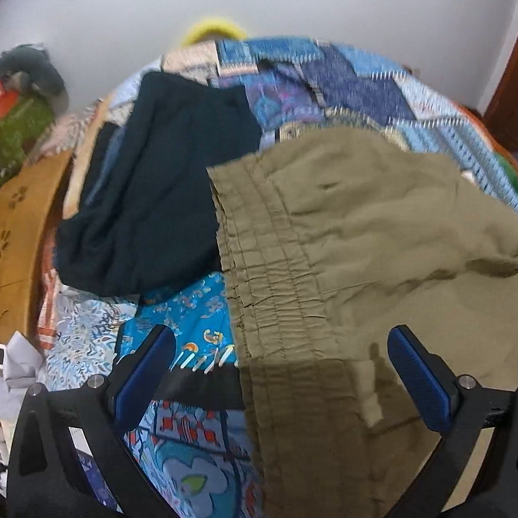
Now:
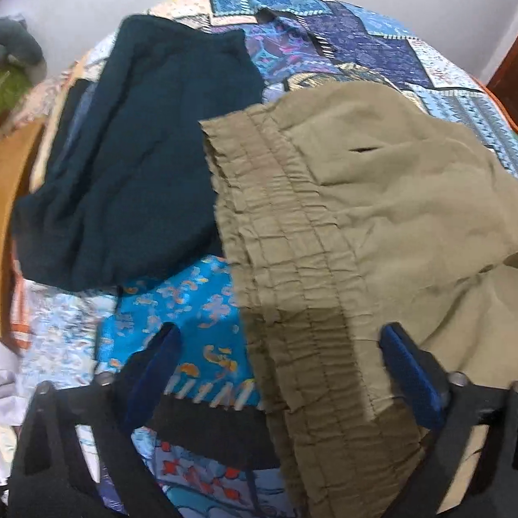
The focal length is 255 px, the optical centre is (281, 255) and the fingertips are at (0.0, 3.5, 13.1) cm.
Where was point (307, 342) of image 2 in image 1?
[271, 318]
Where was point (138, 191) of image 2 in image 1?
[160, 220]
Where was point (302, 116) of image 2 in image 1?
[282, 163]
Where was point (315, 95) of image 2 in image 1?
[294, 145]
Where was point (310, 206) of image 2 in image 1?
[281, 230]
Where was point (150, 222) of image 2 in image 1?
[169, 245]
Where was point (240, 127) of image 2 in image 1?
[236, 173]
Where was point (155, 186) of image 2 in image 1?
[174, 216]
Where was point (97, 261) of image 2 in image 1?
[125, 274]
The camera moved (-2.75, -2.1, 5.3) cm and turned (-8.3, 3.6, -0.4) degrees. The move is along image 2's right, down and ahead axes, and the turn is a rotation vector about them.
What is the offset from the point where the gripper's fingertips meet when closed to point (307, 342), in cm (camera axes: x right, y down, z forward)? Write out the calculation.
In image 1: (271, 318)
Lens distortion: small
Corrected for the turn = (271, 318) rotated by (8.3, -3.6, 0.4) degrees = (255, 280)
Shift in y = 280 − 342 = -62 px
Pixels from centre = 280 − 255 = 25 px
Depth = (focal length × move down − pixels from centre × move ahead) ÷ shift = (255 × (-2.1) − 25 × 5.3) ÷ (-62) = (-535.5 − 132.5) ÷ (-62) = -668 ÷ (-62) = 10.8 cm
Right of the camera ≈ 1.2 cm
Down from the camera ≈ 3.9 cm
From the fingertips = (right, down, depth) − fingertips = (1.2, 3.9, 10.8) − (0.0, 3.5, 13.1) = (1.2, 0.4, -2.3) cm
If I closed now, would that point be between the fingertips? yes
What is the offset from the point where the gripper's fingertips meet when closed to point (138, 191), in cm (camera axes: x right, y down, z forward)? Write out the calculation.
In image 1: (160, 220)
Lens distortion: too large to triangulate
Estimated depth ≈ 19.0 cm
Right of the camera ≈ -12.3 cm
Down from the camera ≈ -5.5 cm
From the fingertips = (right, down, depth) − fingertips = (-12.3, -5.5, 19.0) − (0.0, 3.5, 13.1) = (-12.3, -9.0, 5.9) cm
If I closed now, would that point be between the fingertips? no
